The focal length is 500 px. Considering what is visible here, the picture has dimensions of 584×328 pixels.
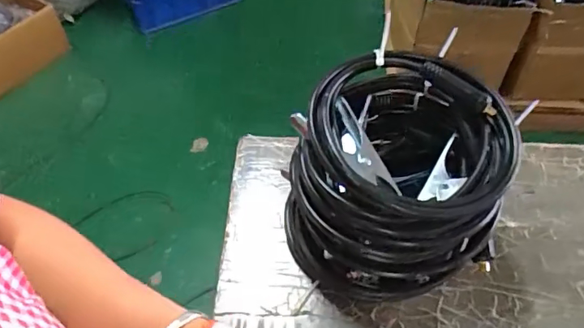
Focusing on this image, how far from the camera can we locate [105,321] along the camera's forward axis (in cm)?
29.7

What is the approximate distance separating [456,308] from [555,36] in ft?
3.428

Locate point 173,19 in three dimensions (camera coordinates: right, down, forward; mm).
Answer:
(-505, -619, 2139)

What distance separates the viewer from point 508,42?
1.553 meters

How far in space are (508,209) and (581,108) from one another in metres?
1.095

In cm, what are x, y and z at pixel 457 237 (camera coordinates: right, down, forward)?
(14.4, 6.4, 43.4)

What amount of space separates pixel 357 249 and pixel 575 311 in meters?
0.248

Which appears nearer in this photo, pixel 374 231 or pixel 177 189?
pixel 374 231

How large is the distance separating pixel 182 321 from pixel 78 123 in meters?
1.635

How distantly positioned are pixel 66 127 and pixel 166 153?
1.327 feet

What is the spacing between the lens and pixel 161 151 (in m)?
1.651

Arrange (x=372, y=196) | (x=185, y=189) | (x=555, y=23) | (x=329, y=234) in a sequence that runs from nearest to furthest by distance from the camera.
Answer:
(x=372, y=196)
(x=329, y=234)
(x=555, y=23)
(x=185, y=189)

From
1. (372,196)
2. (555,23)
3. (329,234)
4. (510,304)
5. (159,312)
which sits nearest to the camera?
(159,312)

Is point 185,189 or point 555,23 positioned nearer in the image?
point 555,23

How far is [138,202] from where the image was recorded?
63.61 inches

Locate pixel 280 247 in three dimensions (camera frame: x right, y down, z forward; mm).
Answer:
(-13, 95, 569)

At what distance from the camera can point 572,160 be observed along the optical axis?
62.3cm

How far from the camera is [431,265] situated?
459 millimetres

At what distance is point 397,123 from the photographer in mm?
564

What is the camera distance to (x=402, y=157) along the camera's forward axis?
55.8 cm

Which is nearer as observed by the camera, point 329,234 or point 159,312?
point 159,312

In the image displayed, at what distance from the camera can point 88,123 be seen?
5.791 ft

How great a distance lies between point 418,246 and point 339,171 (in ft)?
0.309
